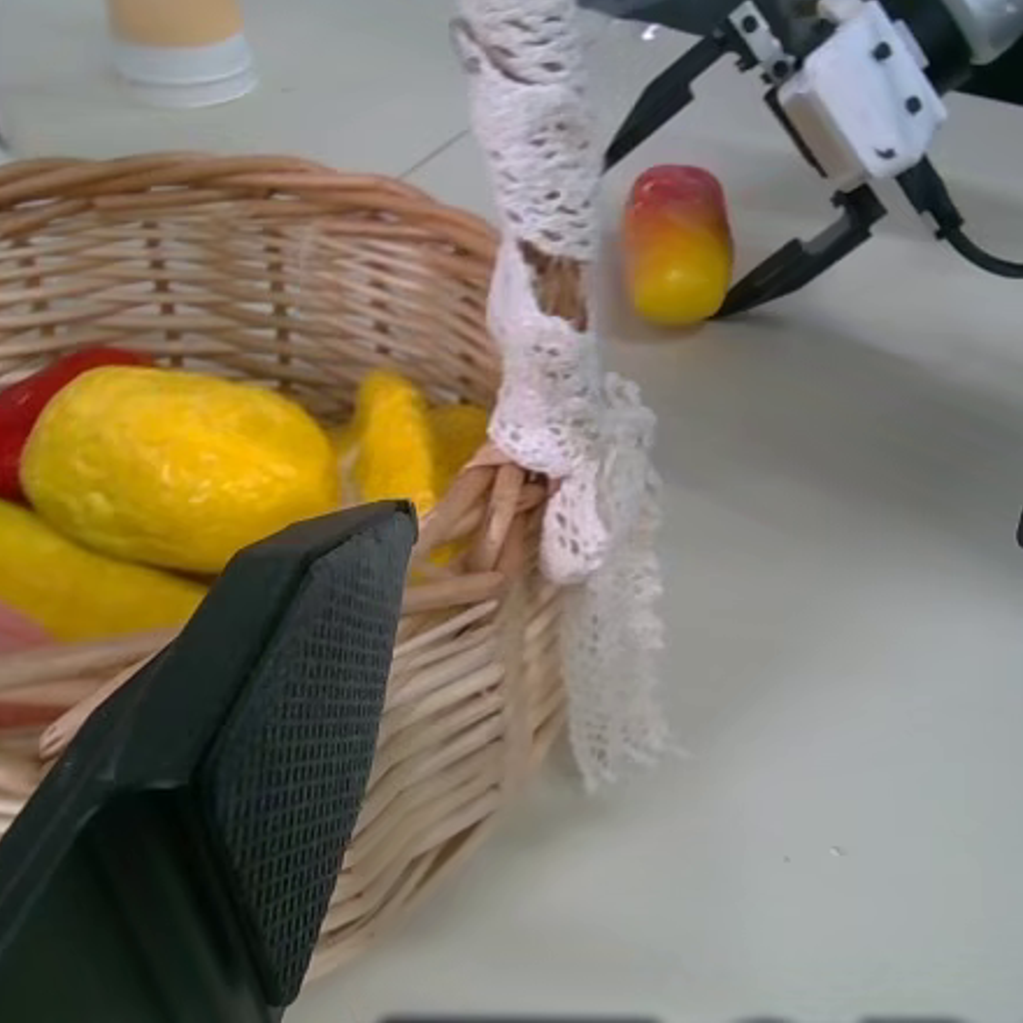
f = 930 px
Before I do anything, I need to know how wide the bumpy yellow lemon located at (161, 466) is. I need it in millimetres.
46 millimetres
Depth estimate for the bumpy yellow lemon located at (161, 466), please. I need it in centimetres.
20.4 centimetres
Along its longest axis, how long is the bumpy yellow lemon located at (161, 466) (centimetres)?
7.2 centimetres
